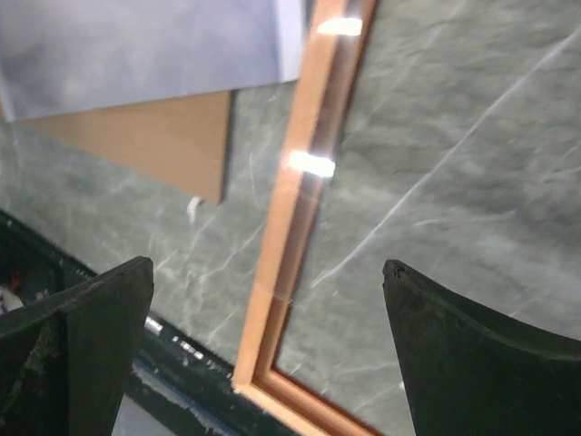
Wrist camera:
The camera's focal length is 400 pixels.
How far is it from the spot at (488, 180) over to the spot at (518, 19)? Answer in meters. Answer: Roughly 0.065 meters.
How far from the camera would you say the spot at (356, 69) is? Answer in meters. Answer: Roughly 0.190 meters.
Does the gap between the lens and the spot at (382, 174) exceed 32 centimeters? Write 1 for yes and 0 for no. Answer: 0
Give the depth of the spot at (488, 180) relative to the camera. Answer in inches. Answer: Roughly 7.0 inches.
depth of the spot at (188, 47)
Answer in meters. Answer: Roughly 0.227 meters.
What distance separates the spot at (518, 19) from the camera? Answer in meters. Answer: Roughly 0.155 meters.
